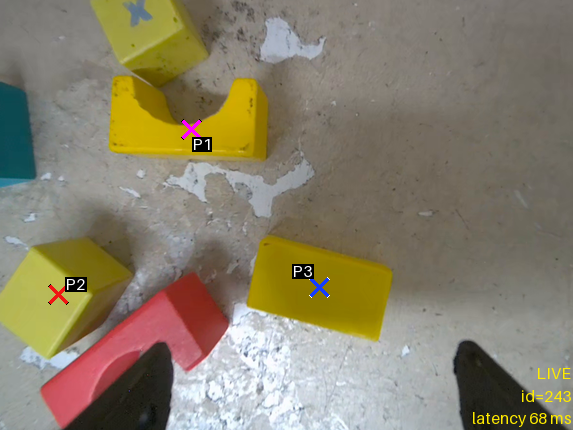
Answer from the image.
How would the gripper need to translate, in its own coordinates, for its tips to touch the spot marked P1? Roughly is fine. left 0.05 meters, up 0.05 meters, forward 0.06 meters
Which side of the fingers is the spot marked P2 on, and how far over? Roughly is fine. left 0.10 meters
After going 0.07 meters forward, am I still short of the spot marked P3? no
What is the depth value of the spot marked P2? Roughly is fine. 0.12 meters
